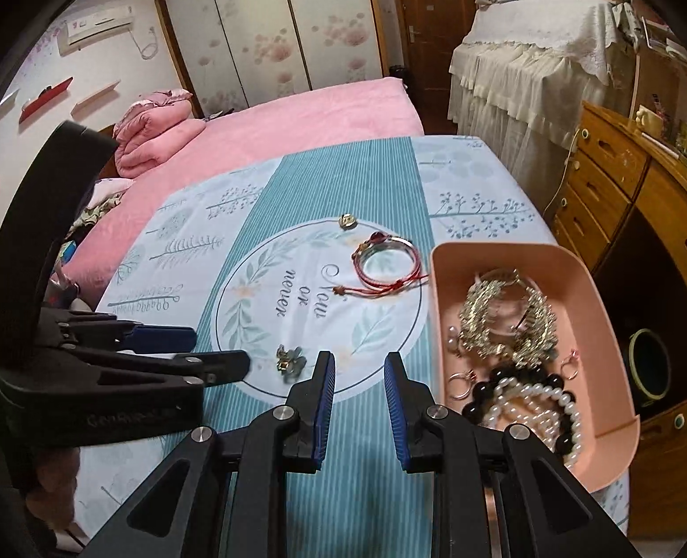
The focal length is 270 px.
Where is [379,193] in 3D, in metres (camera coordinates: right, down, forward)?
(0.043, -0.106, 0.320)

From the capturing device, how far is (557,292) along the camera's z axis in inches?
6.97

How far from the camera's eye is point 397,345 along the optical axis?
191 mm

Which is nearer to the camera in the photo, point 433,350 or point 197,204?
point 433,350

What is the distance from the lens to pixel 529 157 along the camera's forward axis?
31.20 inches

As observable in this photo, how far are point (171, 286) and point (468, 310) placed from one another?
326 millimetres

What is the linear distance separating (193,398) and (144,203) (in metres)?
1.249

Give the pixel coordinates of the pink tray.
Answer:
(608, 327)

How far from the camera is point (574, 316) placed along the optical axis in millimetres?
158

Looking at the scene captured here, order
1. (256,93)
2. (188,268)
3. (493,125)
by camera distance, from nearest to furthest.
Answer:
(188,268) < (493,125) < (256,93)

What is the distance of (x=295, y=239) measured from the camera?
0.957ft

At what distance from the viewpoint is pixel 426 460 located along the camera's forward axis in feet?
0.204

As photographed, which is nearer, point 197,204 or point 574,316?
point 574,316

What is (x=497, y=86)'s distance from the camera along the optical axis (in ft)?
2.935

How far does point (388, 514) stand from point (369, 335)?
13.0cm

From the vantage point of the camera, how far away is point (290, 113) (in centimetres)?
122.8

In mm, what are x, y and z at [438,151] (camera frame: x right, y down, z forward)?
(145, -202, 375)

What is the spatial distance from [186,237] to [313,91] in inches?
69.88
